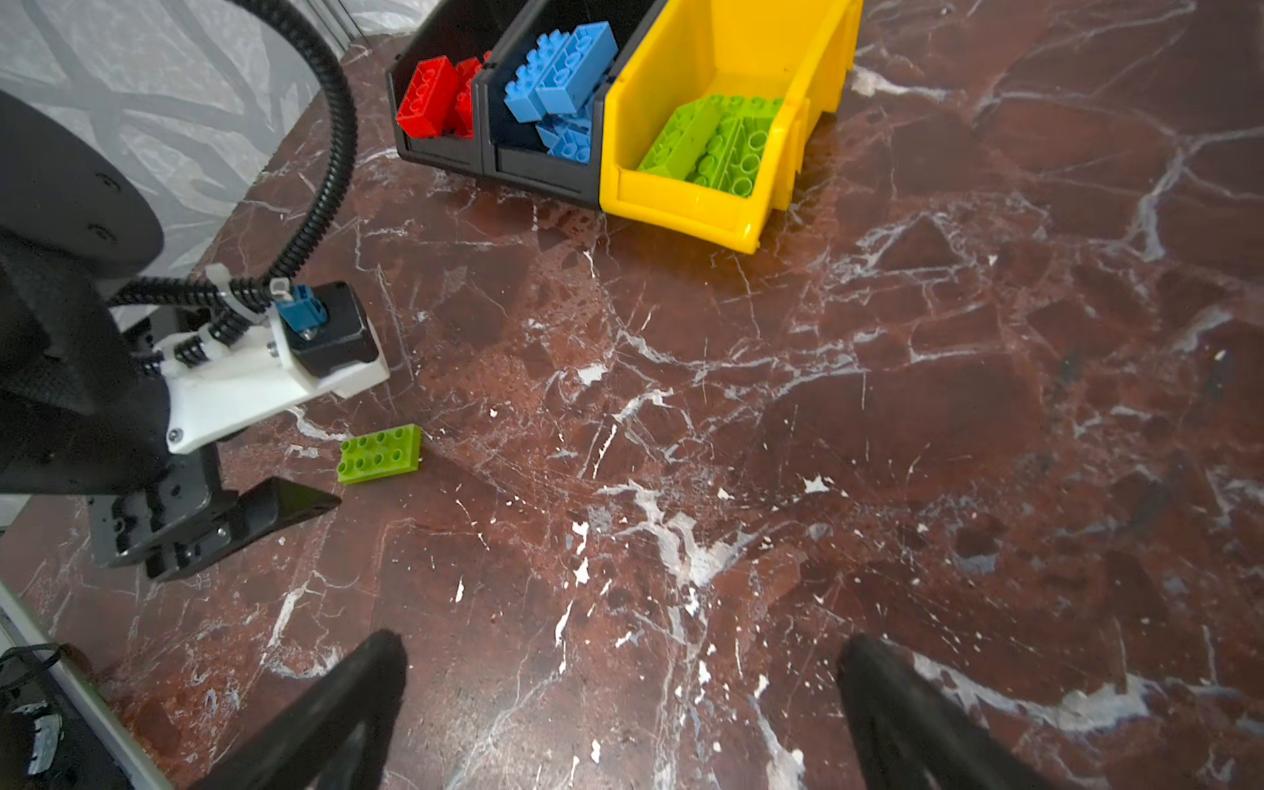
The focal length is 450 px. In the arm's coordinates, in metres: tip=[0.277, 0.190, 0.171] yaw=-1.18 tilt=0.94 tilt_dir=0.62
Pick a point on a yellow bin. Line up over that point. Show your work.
Yellow bin: at (735, 47)
Where the gripper would land: (710, 635)
Offset right in the picture ≈ 0.053 m
Offset up in the picture ≈ 0.368 m
Picture right, in the arm's axes = (cos(yaw), sin(yaw)) = (cos(-1.18), sin(-1.18)) = (0.381, -0.925)
Picture up, in the arm's axes = (-sin(yaw), cos(yaw)) = (0.925, 0.381)
Move = offset right × picture right + offset up × picture up = 0.053 × (0.381, -0.925) + 0.368 × (0.925, 0.381) = (0.361, 0.091) m
New position = tip + move = (0.277, 0.190) + (0.361, 0.091) = (0.638, 0.281) m
Length of the move = √(0.361² + 0.091²) = 0.372 m
Lined up before the move (within 0.02 m)? 0.372 ≥ 0.02, so no
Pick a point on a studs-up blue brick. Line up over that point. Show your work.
Studs-up blue brick: at (573, 75)
Where the gripper would land: (710, 635)
Offset right in the picture ≈ -0.062 m
Offset up in the picture ≈ 0.338 m
Picture right, in the arm's axes = (cos(yaw), sin(yaw)) = (cos(-1.18), sin(-1.18)) = (0.381, -0.925)
Picture up, in the arm's axes = (-sin(yaw), cos(yaw)) = (0.925, 0.381)
Move = offset right × picture right + offset up × picture up = -0.062 × (0.381, -0.925) + 0.338 × (0.925, 0.381) = (0.289, 0.186) m
New position = tip + move = (0.277, 0.190) + (0.289, 0.186) = (0.566, 0.376) m
Length of the move = √(0.289² + 0.186²) = 0.344 m
Lined up before the move (within 0.02 m)? 0.344 ≥ 0.02, so no
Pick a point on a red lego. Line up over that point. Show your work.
Red lego: at (432, 89)
Where the gripper would land: (710, 635)
Offset right in the picture ≈ -0.198 m
Offset up in the picture ≈ 0.392 m
Picture right, in the arm's axes = (cos(yaw), sin(yaw)) = (cos(-1.18), sin(-1.18)) = (0.381, -0.925)
Picture up, in the arm's axes = (-sin(yaw), cos(yaw)) = (0.925, 0.381)
Move = offset right × picture right + offset up × picture up = -0.198 × (0.381, -0.925) + 0.392 × (0.925, 0.381) = (0.287, 0.333) m
New position = tip + move = (0.277, 0.190) + (0.287, 0.333) = (0.564, 0.523) m
Length of the move = √(0.287² + 0.333²) = 0.440 m
Lined up before the move (within 0.02 m)? 0.440 ≥ 0.02, so no
